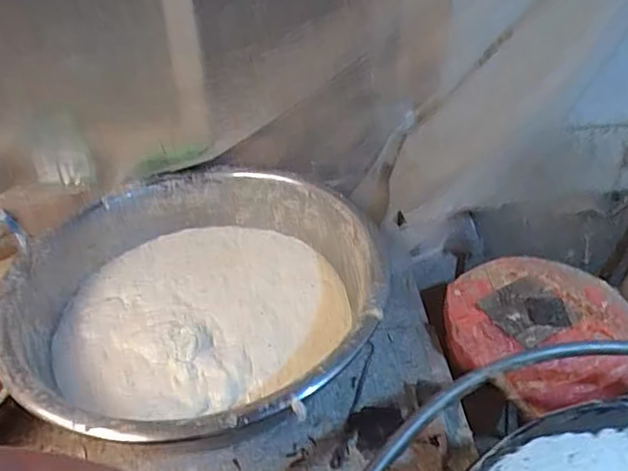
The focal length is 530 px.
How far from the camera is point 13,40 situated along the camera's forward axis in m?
0.989

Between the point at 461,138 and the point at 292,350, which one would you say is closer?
the point at 292,350

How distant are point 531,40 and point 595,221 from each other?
457 millimetres

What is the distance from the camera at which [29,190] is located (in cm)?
109.0

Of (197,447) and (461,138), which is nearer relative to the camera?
(197,447)

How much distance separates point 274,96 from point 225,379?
520 millimetres

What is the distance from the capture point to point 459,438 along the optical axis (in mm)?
799

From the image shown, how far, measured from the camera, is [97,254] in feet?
3.333

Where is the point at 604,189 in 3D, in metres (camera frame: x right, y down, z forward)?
(0.628, -0.100, 1.132)

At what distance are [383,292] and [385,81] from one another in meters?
0.414

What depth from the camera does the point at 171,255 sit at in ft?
3.474

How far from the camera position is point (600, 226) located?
117.1 cm

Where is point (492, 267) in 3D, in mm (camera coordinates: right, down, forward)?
(336, 60, 991)

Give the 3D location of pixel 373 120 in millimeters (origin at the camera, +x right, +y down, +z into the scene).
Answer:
(116, -224, 1027)

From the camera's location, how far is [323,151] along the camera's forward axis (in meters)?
1.066

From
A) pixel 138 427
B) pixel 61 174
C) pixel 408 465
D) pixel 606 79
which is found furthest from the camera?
pixel 61 174

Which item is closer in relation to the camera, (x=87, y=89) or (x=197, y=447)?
(x=197, y=447)

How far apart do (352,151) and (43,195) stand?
0.631 metres

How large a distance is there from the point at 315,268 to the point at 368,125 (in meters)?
0.296

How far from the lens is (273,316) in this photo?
93.1 cm

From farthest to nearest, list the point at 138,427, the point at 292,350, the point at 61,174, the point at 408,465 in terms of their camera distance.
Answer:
the point at 61,174 → the point at 292,350 → the point at 408,465 → the point at 138,427

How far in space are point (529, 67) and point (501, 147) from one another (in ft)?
0.488

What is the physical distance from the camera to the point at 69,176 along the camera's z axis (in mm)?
1093
